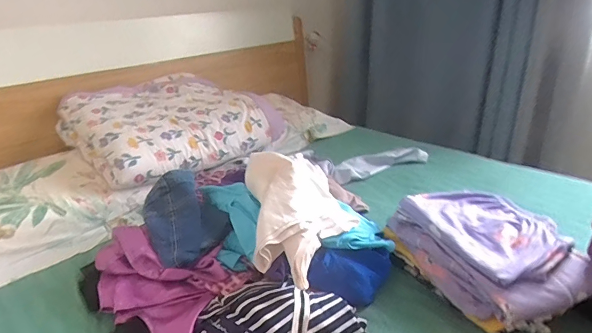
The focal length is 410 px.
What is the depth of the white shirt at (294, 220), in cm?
76.5
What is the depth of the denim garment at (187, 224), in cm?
81.9
